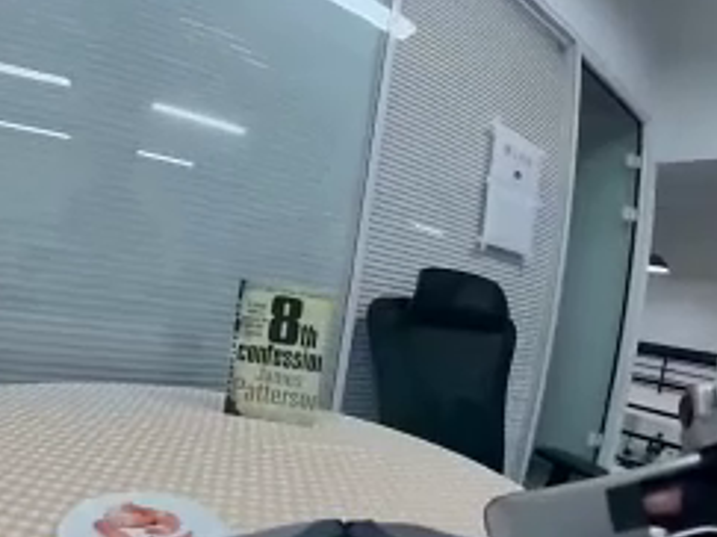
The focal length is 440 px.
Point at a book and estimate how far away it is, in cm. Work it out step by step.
Pixel: (278, 352)
Edge pixels: (233, 346), (336, 362)
Size in the image = √((336 - 233)² + (362 - 346)²) = 104 px
True size ≈ 18.9 cm
Distance from the camera = focal length × true size / size in the image = 440 × 18.9 / 104 = 80.0 cm
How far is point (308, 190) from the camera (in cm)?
117.5
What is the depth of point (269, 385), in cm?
80.2
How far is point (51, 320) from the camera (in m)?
0.875
